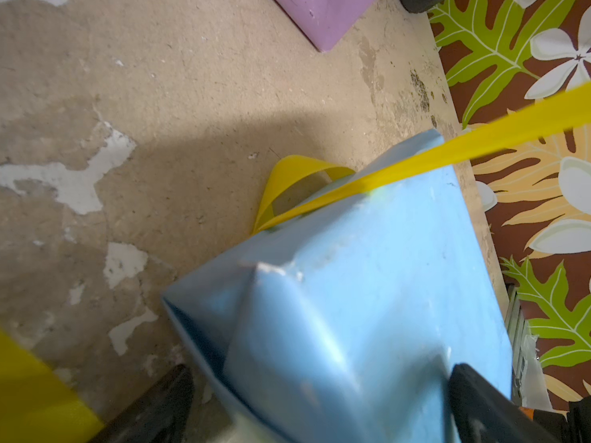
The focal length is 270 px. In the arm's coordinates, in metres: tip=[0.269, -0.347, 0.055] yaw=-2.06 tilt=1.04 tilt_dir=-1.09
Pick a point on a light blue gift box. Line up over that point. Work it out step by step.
Light blue gift box: at (330, 319)
Spot straight below the gripper: (324, 380)
Offset right in the picture ≈ -0.028 m, ignoring height (the point only appears right of the landing spot because of the viewpoint)
Offset up in the picture ≈ 0.018 m
Picture right, in the arm's axes = (cos(yaw), sin(yaw)) = (cos(-2.06), sin(-2.06)) = (-0.470, -0.883)
Picture up, in the arm's axes = (-sin(yaw), cos(yaw)) = (0.883, -0.470)
Move = offset right × picture right + offset up × picture up = -0.028 × (-0.470, -0.883) + 0.018 × (0.883, -0.470) = (0.029, 0.016) m
New position = tip + move = (0.269, -0.347) + (0.029, 0.016) = (0.298, -0.331) m
Distance to move = √(0.029² + 0.016²) = 0.033 m
Lined up to begin with (within 0.02 m)? 0.033 ≥ 0.02, so no
